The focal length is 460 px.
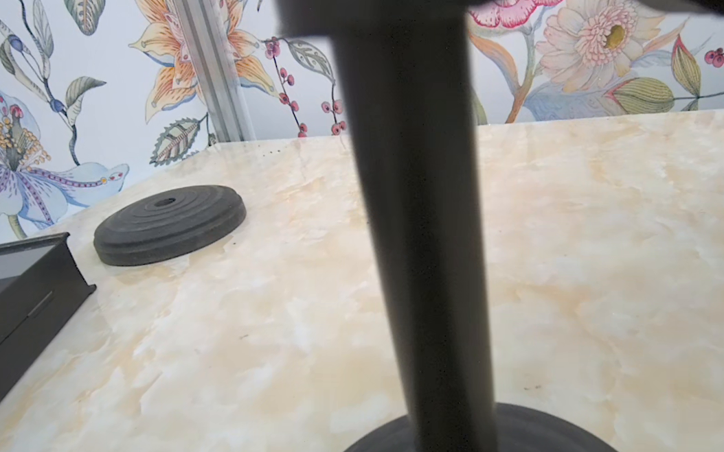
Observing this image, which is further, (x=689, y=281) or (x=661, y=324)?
(x=689, y=281)

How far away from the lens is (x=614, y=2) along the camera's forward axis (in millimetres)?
495

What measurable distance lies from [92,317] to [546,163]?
34.4 cm

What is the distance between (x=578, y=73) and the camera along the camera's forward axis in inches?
20.93

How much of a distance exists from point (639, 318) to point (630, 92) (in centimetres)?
41.4

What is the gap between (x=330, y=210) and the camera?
380mm

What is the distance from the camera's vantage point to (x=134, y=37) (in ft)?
2.038

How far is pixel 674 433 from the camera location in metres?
0.138

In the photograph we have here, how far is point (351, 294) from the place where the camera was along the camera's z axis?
0.260 meters

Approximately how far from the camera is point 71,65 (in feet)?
1.800

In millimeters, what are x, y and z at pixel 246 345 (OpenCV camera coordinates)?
(-57, 57, 237)

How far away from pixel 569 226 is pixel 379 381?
0.164 m

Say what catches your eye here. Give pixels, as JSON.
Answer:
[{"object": "black pole", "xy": [422, 283]}]

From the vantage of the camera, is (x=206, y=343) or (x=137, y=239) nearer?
(x=206, y=343)

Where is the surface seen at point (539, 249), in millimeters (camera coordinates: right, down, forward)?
(105, 13, 263)

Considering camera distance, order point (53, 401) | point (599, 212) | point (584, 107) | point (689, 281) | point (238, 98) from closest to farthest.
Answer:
point (689, 281), point (53, 401), point (599, 212), point (584, 107), point (238, 98)

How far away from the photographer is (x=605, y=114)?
0.533m

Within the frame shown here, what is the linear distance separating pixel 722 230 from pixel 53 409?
1.157 feet
